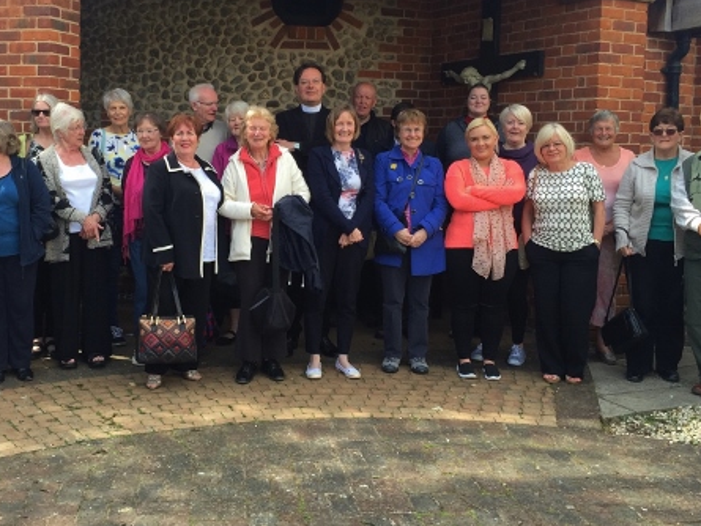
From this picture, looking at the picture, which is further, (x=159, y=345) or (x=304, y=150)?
(x=304, y=150)

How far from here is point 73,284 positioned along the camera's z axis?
5.24m

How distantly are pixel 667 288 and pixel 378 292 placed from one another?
2.31m

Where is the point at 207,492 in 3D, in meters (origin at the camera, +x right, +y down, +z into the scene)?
(-0.63, 1.00, 3.58)

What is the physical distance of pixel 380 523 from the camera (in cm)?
337

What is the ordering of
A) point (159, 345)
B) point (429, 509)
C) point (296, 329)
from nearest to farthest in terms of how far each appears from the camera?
1. point (429, 509)
2. point (159, 345)
3. point (296, 329)

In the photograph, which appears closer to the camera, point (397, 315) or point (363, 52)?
point (397, 315)

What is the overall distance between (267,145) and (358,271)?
40.1 inches

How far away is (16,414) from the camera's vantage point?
176 inches

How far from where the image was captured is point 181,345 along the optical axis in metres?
4.82

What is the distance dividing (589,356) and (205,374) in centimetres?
282

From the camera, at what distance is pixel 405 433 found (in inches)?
173

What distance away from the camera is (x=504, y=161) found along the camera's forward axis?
17.8 ft

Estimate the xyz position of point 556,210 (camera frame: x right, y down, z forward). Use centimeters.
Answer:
(132, -34, 534)

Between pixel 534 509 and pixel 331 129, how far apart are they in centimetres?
270

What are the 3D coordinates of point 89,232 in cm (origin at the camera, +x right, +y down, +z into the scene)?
(-165, -19, 505)

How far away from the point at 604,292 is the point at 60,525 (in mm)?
4080

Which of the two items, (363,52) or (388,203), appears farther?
(363,52)

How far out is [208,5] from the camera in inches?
299

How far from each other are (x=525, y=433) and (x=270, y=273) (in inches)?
71.4

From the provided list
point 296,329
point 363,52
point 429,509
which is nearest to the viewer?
point 429,509

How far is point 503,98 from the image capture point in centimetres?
756

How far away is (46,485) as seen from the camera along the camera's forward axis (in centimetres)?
359
